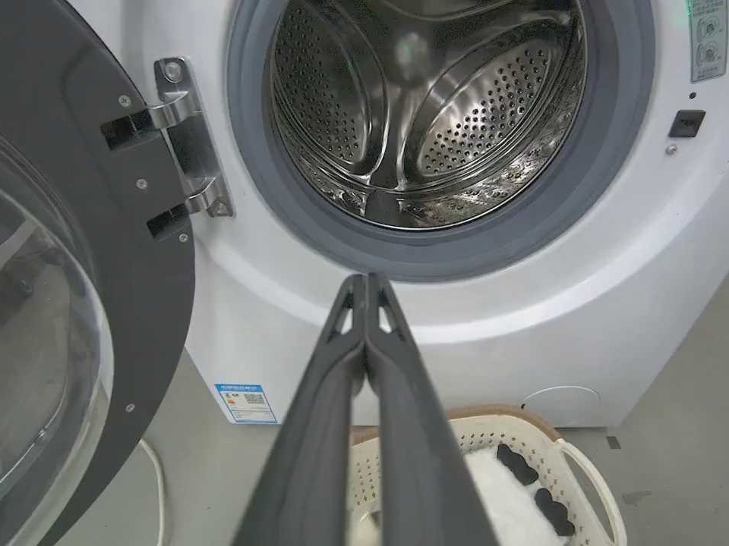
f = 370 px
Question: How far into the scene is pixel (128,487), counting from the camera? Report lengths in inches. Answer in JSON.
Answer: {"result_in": 22.5}

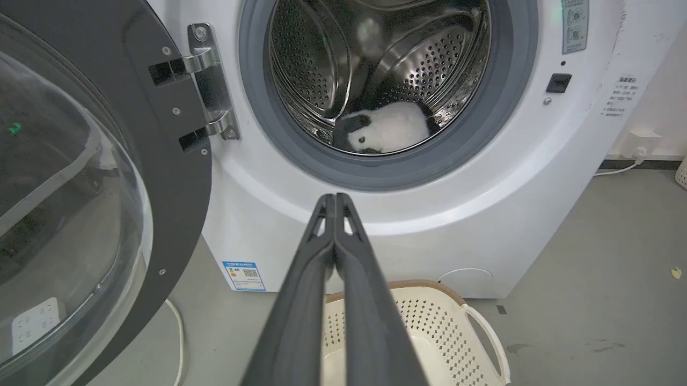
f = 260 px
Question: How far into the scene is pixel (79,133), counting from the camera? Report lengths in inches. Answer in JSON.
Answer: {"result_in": 8.6}

